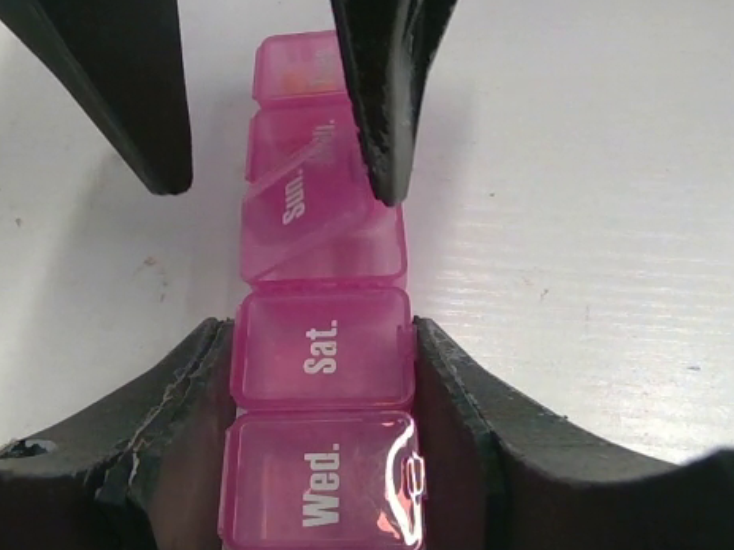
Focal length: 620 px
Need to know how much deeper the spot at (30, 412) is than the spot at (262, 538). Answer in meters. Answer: about 0.038 m
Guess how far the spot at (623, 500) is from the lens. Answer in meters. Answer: about 0.045 m
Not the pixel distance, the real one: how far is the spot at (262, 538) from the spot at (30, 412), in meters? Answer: about 0.078 m
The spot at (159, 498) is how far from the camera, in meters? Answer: about 0.077 m
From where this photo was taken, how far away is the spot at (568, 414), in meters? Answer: about 0.147 m
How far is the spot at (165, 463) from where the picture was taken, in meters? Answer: about 0.079 m
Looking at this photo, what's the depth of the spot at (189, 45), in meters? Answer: about 0.214 m
